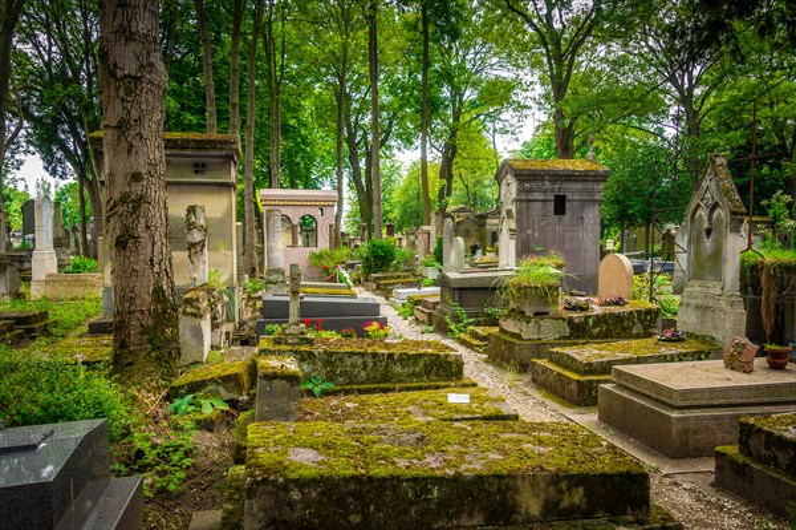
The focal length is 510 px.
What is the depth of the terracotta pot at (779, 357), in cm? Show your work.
Endpoints: (765, 350), (791, 350)
True size: about 25.3 cm
Size in the image = 791 - 765 = 26 px
Depth = focal length * true size / size in the image = 510 * 25.3 / 26 = 496.3 cm
